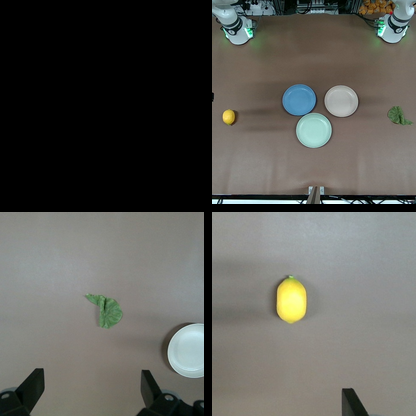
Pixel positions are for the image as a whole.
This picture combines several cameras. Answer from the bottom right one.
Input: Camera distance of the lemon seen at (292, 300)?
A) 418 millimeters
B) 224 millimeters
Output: A
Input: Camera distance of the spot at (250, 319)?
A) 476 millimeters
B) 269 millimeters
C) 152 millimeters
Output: A
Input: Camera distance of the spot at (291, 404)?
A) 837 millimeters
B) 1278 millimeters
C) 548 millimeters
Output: C
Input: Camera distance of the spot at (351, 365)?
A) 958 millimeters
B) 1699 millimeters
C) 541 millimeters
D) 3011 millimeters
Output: C
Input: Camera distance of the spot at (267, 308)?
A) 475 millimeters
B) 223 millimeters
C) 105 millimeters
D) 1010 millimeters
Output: A
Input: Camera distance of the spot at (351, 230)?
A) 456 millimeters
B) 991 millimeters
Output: A
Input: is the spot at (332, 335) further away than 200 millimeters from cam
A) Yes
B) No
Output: A
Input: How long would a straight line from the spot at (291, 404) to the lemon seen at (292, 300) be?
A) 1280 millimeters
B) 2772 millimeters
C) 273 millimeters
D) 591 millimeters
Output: C
